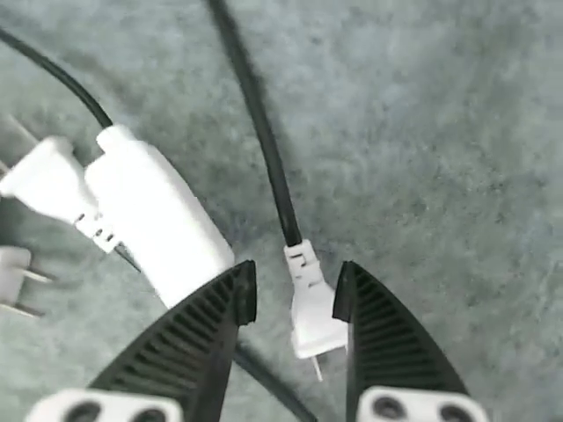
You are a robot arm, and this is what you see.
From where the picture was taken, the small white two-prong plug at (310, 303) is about 13.8 centimeters away.
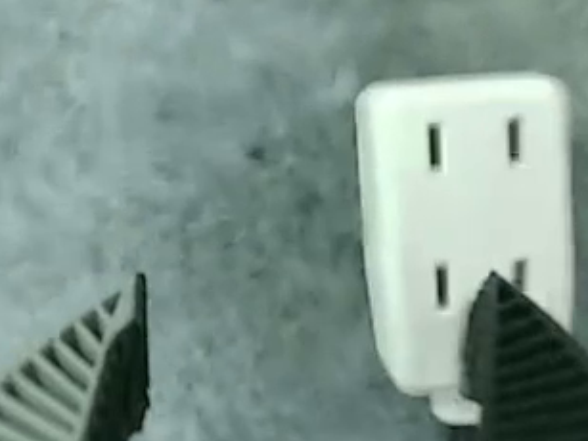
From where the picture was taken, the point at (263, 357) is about 15.5 centimeters away.
